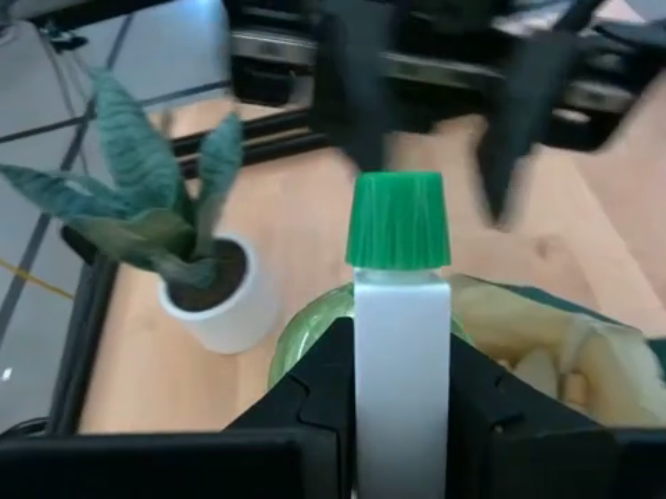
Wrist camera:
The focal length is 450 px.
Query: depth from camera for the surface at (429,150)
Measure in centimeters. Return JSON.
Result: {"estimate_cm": 53.9}
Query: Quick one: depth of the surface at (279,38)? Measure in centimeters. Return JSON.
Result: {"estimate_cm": 18.2}
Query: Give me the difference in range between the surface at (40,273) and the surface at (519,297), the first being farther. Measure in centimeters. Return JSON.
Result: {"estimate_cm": 148.7}
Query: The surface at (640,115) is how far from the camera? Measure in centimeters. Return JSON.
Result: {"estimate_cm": 50.0}
